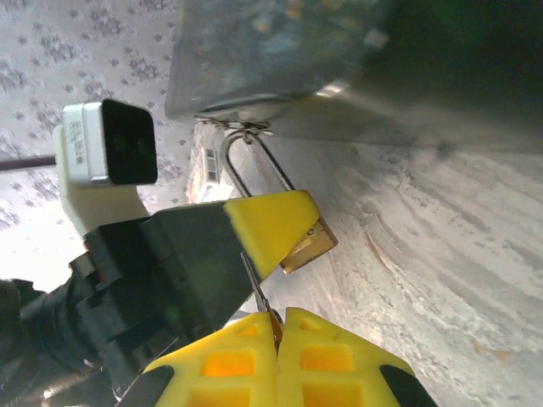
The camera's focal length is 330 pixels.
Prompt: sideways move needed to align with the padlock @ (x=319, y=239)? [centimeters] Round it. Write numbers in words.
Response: Right by two centimetres.

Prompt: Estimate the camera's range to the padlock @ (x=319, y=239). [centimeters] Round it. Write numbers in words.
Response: Fifteen centimetres.

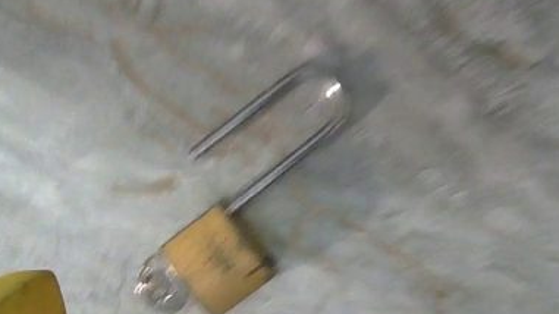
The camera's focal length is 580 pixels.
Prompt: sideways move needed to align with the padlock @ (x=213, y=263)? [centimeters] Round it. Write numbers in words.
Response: Left by four centimetres.

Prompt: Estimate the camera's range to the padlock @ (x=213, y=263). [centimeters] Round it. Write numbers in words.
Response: Eighteen centimetres.

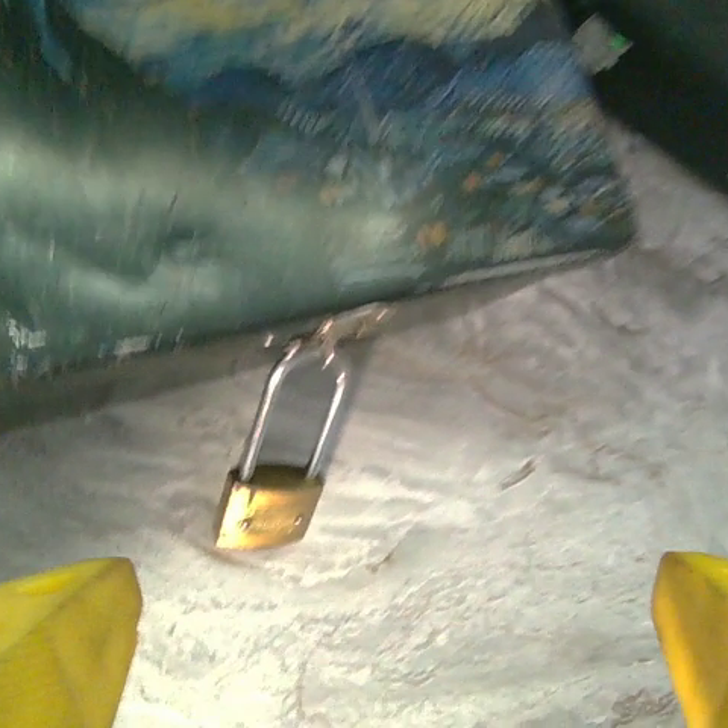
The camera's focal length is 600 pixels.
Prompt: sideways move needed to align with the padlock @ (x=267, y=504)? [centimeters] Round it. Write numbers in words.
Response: Left by four centimetres.

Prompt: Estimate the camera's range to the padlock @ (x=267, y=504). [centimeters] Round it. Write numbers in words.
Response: Eighteen centimetres.

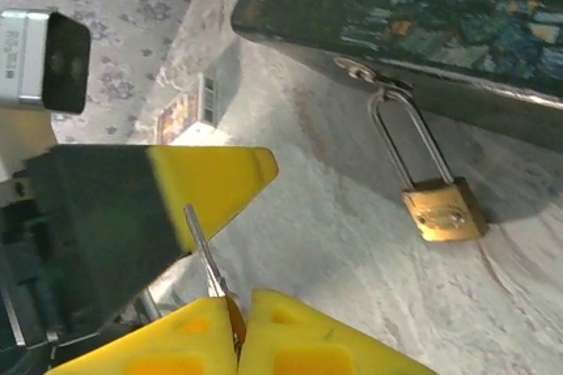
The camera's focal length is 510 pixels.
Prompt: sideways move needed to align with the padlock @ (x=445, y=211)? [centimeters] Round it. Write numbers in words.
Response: Right by nine centimetres.

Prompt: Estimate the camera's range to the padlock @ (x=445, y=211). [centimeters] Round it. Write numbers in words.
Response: Twenty-two centimetres.

